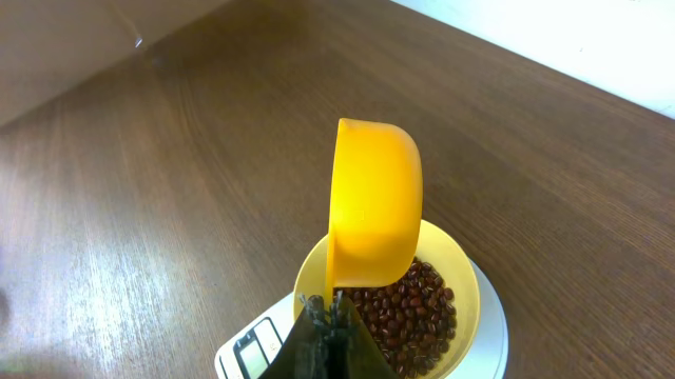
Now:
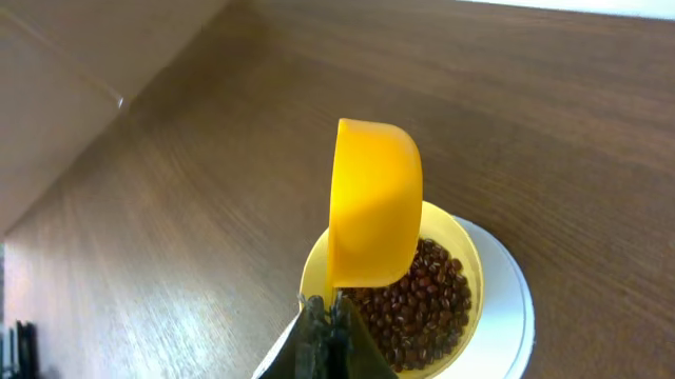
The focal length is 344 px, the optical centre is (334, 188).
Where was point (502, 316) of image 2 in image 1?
[481, 353]
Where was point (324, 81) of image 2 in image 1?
[353, 83]
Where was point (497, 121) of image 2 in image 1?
[510, 170]
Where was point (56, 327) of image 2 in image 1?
[14, 251]
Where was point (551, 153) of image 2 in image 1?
[553, 213]
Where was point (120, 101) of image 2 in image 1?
[139, 41]
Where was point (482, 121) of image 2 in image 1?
[497, 166]
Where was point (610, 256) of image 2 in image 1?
[585, 322]
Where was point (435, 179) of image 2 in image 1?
[440, 207]
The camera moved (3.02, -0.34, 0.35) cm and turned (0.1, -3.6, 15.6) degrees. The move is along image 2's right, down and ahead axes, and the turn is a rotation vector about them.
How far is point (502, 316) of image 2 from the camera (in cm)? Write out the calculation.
Match in image 1: (481, 353)
Lens distortion: small
Corrected for the turn = (481, 353) rotated by (-0.1, 3.6, -15.6) degrees = (548, 309)
Disparity in x = 548 - 502 = 46 px
Pixels from centre = 548 - 334 = 214 px
Depth = (focal length · move right - pixels from centre · move ahead) / disparity = (344 · 3.02 - 214 · 0.35) / 46 = (1038.88 - 74.9) / 46 = 963.98 / 46 = 21.0 cm
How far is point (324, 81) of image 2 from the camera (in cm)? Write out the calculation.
Match in image 1: (353, 83)
Lens distortion: small
Corrected for the turn = (353, 83) rotated by (-0.1, 3.6, -15.6) degrees = (345, 79)
Disparity in x = 345 - 324 = 21 px
Pixels from centre = 345 - 334 = 11 px
Depth = (focal length · move right - pixels from centre · move ahead) / disparity = (344 · 3.02 - 11 · 0.35) / 21 = (1038.88 - 3.85) / 21 = 1035.03 / 21 = 49.3 cm
